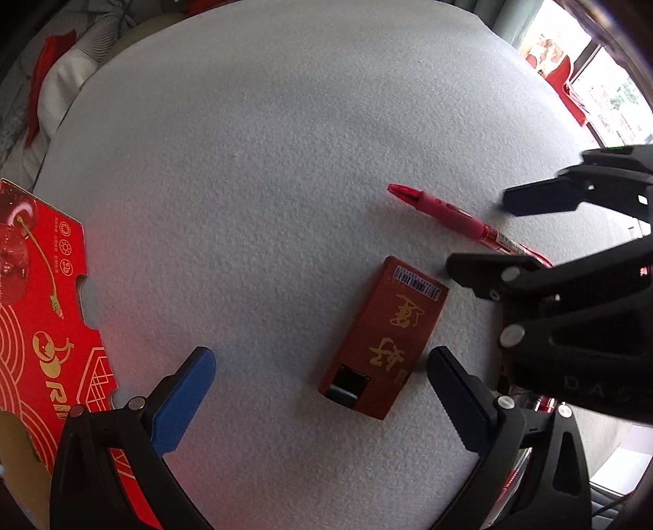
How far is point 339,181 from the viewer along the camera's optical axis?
0.321ft

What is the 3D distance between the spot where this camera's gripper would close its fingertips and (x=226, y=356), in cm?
5.7

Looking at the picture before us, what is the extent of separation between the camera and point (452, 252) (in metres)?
0.094

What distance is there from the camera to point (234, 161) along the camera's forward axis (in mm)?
99

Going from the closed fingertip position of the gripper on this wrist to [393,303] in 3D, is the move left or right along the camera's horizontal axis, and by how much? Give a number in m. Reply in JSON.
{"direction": "right", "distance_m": 0.026}

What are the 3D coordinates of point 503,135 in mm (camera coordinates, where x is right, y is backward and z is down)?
(119, -111, -93)

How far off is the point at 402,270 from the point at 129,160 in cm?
15.3

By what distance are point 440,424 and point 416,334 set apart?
4.3 cm

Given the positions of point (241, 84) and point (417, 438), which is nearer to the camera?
point (417, 438)

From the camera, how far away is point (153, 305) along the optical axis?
87 mm

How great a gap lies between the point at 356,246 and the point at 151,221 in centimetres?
9.1

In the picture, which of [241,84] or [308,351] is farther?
[241,84]

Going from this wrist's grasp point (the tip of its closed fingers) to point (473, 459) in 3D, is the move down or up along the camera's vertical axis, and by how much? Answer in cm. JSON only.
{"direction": "down", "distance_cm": 5.3}

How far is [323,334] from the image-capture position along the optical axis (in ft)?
0.286

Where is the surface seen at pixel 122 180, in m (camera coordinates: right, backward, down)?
(-0.108, -0.097, -0.053)

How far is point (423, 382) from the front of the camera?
0.283 ft

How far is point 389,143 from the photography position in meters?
0.103

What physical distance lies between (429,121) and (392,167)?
4.6cm

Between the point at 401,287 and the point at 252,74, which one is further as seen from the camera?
the point at 252,74

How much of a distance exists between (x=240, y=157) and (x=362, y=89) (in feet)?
0.262

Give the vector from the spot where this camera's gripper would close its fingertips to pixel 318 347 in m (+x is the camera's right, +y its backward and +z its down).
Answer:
(0.000, 0.044, -0.010)

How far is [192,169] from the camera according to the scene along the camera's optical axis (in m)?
0.098

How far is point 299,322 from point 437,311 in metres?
0.052

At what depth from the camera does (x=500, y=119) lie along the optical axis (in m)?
0.114

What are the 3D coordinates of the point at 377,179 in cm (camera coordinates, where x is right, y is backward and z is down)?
(2.4, -9.9, -4.2)
